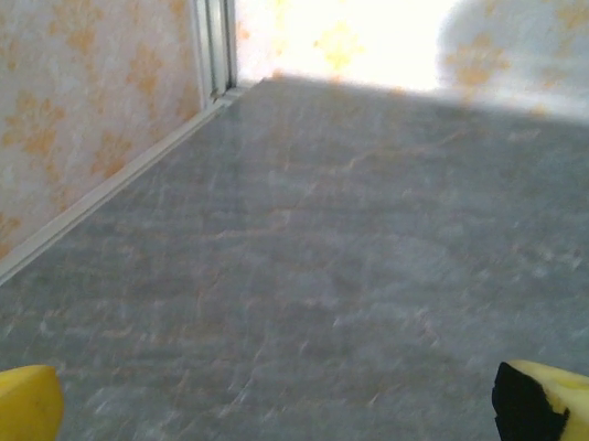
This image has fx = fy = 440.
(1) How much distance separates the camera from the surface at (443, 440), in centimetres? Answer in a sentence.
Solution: Its depth is about 17.4 cm.
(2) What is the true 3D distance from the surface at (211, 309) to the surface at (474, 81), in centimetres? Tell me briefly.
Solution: approx 37.9 cm
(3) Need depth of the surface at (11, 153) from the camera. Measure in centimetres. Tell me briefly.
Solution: 30.6 cm.
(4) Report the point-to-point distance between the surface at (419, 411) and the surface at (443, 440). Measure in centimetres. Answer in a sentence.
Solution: My estimate is 1.4 cm.
